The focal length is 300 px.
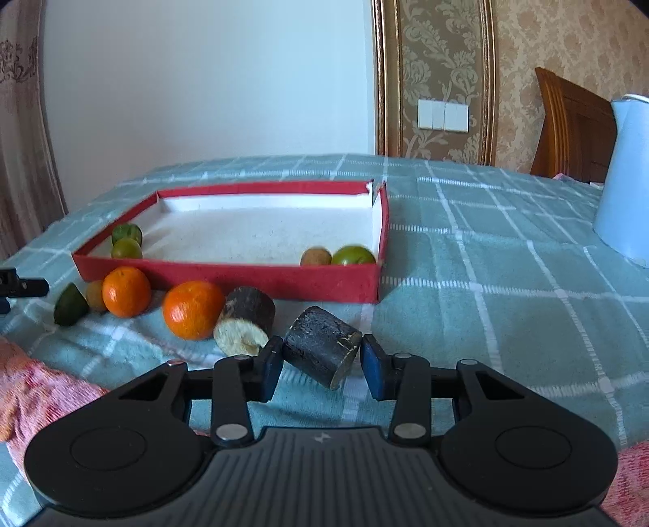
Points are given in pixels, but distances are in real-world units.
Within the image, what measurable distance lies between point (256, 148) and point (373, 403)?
903 millimetres

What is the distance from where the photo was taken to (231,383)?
3.04 inches

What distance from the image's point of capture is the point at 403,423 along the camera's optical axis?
0.194ft

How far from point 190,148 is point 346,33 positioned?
0.620 meters

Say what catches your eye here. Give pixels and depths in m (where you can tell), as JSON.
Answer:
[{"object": "pink towel", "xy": [37, 389]}, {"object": "red box", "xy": [227, 280], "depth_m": 0.220}, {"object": "brown fruit", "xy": [315, 256], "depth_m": 0.237}, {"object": "green fruit", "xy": [353, 256], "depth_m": 0.224}, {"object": "pale blue jug", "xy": [625, 178]}, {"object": "wooden chair", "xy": [572, 130]}]

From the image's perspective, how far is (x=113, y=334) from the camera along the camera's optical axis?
19.6 centimetres

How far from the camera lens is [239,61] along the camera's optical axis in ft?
2.435

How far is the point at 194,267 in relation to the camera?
0.217 metres

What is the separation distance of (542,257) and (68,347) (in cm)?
46.3

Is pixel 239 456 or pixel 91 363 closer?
pixel 239 456

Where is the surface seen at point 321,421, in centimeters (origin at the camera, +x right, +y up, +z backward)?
(0.0, -7.8, -14.3)

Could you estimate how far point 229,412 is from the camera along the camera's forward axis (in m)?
0.064

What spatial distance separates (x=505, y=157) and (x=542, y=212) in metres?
0.702

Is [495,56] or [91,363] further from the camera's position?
[495,56]

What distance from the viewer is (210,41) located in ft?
2.286

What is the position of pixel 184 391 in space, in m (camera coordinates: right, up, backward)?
(-0.040, -0.035, -0.077)

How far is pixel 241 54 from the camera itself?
732 mm

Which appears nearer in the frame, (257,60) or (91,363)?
(91,363)
